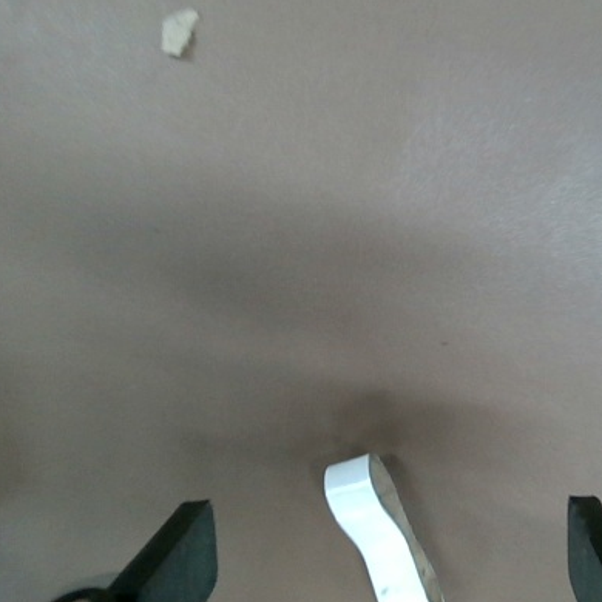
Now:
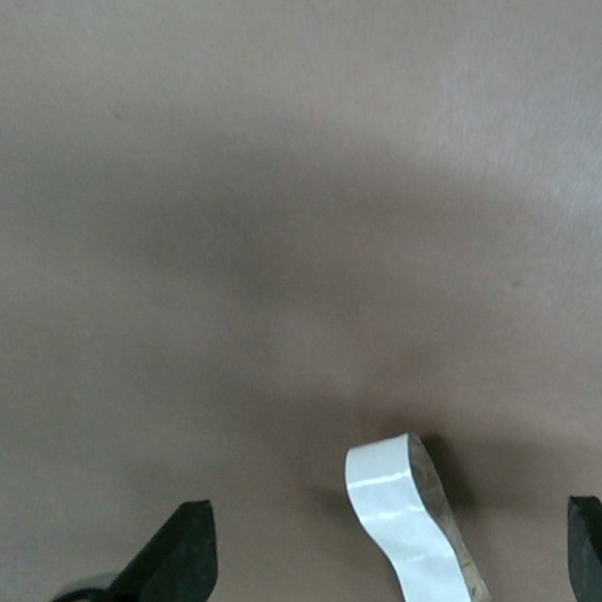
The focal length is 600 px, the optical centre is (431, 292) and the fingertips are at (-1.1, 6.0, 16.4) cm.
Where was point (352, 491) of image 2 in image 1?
[329, 496]
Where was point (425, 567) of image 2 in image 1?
[385, 552]
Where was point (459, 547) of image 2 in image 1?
[410, 538]
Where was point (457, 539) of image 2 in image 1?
[409, 532]
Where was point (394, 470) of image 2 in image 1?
[360, 480]
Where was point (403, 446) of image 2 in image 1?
[366, 464]
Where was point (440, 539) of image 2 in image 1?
[396, 532]
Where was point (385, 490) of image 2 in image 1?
[353, 495]
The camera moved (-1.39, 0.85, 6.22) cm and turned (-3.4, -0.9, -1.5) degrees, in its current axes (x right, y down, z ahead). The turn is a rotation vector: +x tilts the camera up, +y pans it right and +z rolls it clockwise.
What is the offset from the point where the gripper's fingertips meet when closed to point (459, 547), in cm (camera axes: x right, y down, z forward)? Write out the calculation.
Same point in image 1: (410, 538)
Lens distortion: small
Without the rotation = (410, 538) rotated by (3.4, 0.9, 1.5) degrees = (414, 497)
Shift in y = 497 - 547 = -50 px
Pixels from centre = 497 - 292 = 205 px
Depth = (focal length * move down - pixels from centre * move ahead) / shift = (600 * 0.85 - 205 * 6.22) / (-50) = (510 - 1275.1) / (-50) = -765.1 / (-50) = 15.3 cm
Right of the camera = (x - centre x) * depth / focal length = (459 - 431) * 15.3 / 600 = 0.7 cm
Down from the camera = (y - centre y) * depth / focal length = (547 - 292) * 15.3 / 600 = 6.5 cm
Offset = (right, down, depth) - fingertips = (0.7, 6.5, 15.3) - (-1.1, 6.0, 16.4) = (1.8, 0.5, -1.1) cm
Would closing now pinch that exact spot? yes
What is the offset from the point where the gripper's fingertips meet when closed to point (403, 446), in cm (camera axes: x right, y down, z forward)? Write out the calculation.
Same point in image 1: (366, 464)
Lens distortion: small
Without the rotation = (366, 464) rotated by (3.4, 0.9, 1.5) degrees = (372, 424)
Shift in x = 372 - 403 = -31 px
Pixels from centre = 372 - 431 = -59 px
Depth = (focal length * move right - pixels from centre * move ahead) / shift = (600 * (-1.39) - (-59) * 6.22) / (-31) = (-834 - (-366.98)) / (-31) = -467.02 / (-31) = 15.1 cm
Right of the camera = (x - centre x) * depth / focal length = (403 - 431) * 15.1 / 600 = -0.7 cm
Down from the camera = (y - centre y) * depth / focal length = (446 - 292) * 15.1 / 600 = 3.9 cm
Offset = (right, down, depth) - fingertips = (-0.7, 3.9, 15.1) - (-1.1, 6.0, 16.4) = (0.4, -2.1, -1.3) cm
Would closing now pinch that exact spot? no
